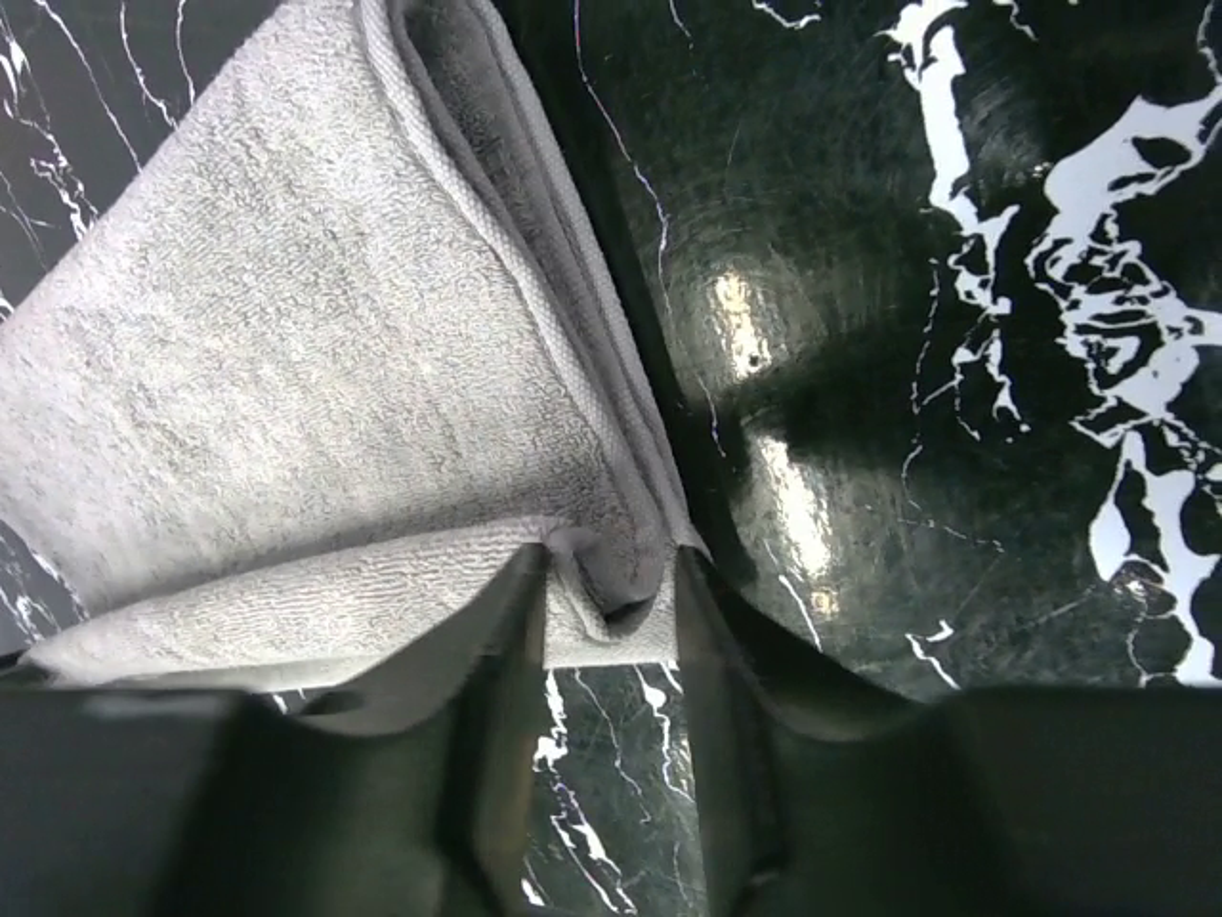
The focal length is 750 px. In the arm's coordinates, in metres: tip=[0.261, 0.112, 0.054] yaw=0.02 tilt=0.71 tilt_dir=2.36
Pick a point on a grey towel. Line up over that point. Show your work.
Grey towel: at (329, 373)
Where the gripper would land: (678, 508)
Offset right in the picture ≈ -0.111 m
Offset up in the picture ≈ 0.019 m
Picture right, in the arm's axes = (cos(yaw), sin(yaw)) = (cos(0.02), sin(0.02)) = (1.000, 0.020)
Picture up, in the arm's axes = (-sin(yaw), cos(yaw)) = (-0.020, 1.000)
Move = offset right × picture right + offset up × picture up = -0.111 × (1.000, 0.020) + 0.019 × (-0.020, 1.000) = (-0.111, 0.017) m
New position = tip + move = (0.261, 0.112) + (-0.111, 0.017) = (0.150, 0.129) m
Length of the move = √((-0.111)² + 0.017²) = 0.112 m
Lined up before moving (within 0.02 m)? 0.112 ≥ 0.02, so no
